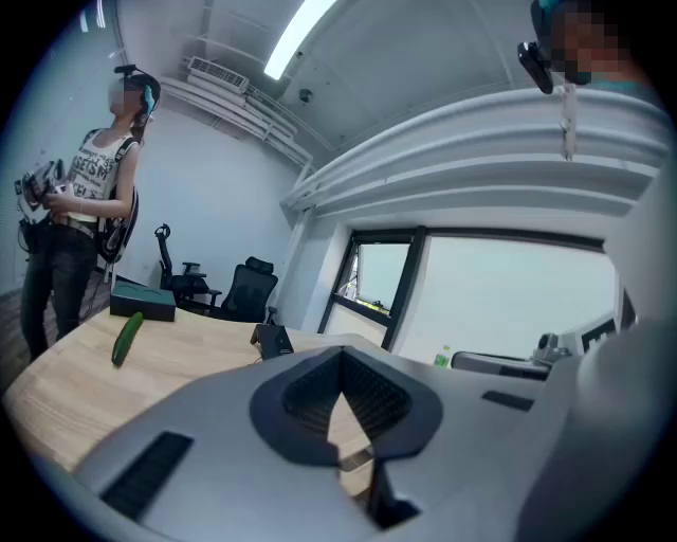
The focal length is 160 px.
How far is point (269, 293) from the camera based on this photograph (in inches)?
66.25

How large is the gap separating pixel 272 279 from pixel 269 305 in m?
0.528

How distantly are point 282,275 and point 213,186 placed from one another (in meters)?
1.606

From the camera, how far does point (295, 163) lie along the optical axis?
7.801ft

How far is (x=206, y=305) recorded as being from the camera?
1878 mm

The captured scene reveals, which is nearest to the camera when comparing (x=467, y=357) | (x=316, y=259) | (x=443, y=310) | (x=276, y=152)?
(x=467, y=357)

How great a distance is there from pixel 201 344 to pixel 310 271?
1.582m

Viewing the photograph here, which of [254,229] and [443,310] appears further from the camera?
[254,229]

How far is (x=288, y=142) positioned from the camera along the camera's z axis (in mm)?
1833

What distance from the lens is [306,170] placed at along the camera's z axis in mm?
2077

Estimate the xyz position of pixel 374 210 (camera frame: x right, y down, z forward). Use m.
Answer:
(0.337, -0.564, 1.441)

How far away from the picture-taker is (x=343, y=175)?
1444 mm

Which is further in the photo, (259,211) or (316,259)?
(259,211)

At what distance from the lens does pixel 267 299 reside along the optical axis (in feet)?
5.399

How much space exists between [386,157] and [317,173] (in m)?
0.672

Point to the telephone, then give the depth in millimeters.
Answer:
(273, 340), 496 millimeters

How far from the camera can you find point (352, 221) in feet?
5.606

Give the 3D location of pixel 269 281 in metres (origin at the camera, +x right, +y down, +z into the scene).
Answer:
(-0.808, 0.131, 1.752)
